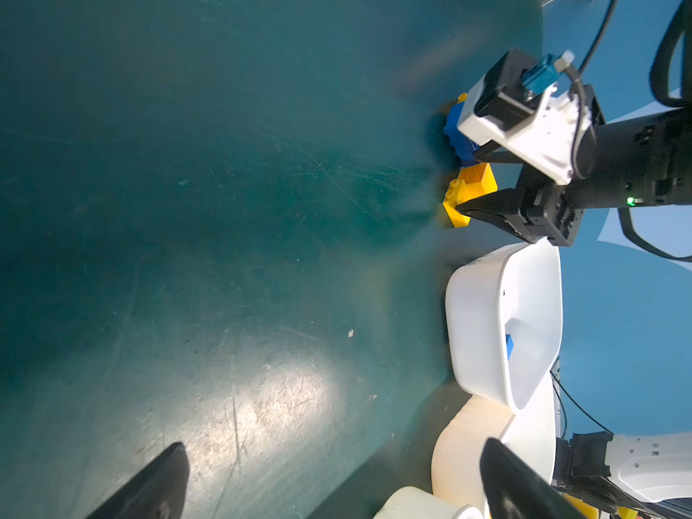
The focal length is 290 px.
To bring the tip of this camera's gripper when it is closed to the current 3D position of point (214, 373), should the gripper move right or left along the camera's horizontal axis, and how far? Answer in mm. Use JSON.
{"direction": "left", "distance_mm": 68}

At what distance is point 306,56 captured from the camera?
206 millimetres

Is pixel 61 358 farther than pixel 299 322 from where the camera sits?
No

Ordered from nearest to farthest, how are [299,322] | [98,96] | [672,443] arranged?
[98,96], [299,322], [672,443]

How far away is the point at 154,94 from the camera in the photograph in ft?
0.463

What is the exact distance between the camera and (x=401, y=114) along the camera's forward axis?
28.1 centimetres

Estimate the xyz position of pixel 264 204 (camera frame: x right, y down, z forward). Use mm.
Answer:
(-51, -30, 179)

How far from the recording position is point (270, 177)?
18.3 cm

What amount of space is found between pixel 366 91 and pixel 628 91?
62.2 cm

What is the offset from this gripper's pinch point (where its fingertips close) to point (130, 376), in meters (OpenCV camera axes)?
(-0.096, -0.007, 0.038)

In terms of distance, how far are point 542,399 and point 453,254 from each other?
250mm

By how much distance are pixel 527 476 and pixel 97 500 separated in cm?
16.9

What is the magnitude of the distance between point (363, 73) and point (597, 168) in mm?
186

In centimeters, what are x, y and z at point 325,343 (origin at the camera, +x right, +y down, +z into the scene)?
(-1.5, 5.8, 21.0)

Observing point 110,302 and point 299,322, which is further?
point 299,322

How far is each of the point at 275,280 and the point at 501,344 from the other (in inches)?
8.62

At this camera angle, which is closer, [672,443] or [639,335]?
[672,443]

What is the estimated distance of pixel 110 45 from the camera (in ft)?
0.428

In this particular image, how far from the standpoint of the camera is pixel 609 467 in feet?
1.287

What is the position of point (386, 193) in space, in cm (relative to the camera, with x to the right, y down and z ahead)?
(3.6, -5.3, 26.3)

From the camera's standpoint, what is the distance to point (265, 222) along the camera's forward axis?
0.180 metres

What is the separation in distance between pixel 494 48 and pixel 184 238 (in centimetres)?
48.8

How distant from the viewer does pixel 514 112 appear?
0.200m

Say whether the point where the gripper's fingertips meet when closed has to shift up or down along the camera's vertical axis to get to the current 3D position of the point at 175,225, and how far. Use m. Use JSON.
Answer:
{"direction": "up", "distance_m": 0.074}

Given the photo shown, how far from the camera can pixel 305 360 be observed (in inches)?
7.75

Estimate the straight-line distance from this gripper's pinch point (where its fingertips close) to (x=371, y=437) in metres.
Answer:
0.178

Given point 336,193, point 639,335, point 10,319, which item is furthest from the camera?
point 639,335
